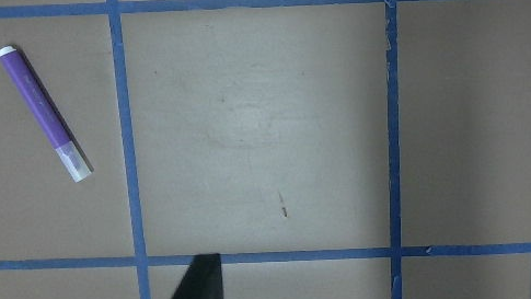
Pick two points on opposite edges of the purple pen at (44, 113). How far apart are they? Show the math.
Real size ≈ 13.4 cm
Endpoints: (4, 47), (84, 178)
Size in pixels = sqrt((84 - 4)^2 + (178 - 47)^2) = 153 px
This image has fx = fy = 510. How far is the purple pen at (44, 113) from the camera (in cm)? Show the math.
Distance from the camera = focal length * real size / size in pixels = 510 * 13.4 / 153 = 44.7 cm
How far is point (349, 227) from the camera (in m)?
0.475
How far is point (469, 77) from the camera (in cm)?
44.9
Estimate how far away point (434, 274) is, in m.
0.483
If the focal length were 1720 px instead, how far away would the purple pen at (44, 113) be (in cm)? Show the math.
Distance from the camera = focal length * real size / size in pixels = 1720 * 13.4 / 153 = 150.6 cm
